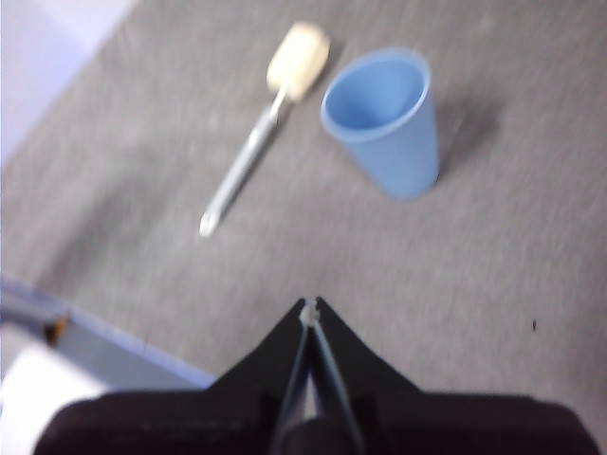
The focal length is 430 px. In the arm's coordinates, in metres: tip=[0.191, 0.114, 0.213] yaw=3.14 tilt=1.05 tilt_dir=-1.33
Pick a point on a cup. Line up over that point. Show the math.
Cup: at (377, 106)
Going straight down, the gripper lands at: (426, 434)
Offset right in the image ≈ 0.010 m, ignoring height (the point only appears left of the landing spot because of the viewpoint)
Offset up in the image ≈ 0.241 m
Image right, in the arm's axes = (cos(yaw), sin(yaw)) = (cos(3.14), sin(3.14)) = (-1.000, 0.002)
Image up, in the arm's axes = (-sin(yaw), cos(yaw)) = (-0.002, -1.000)
Move = offset right × image right + offset up × image up = 0.010 × (-1.000, 0.002) + 0.241 × (-0.002, -1.000) = (-0.010, -0.241) m
New position = tip + move = (0.191, 0.114) + (-0.010, -0.241) = (0.181, -0.127) m
Length of the move = √((-0.010)² + (-0.241)²) = 0.241 m
Lined up before the move (within 0.02 m)? 0.241 ≥ 0.02, so no
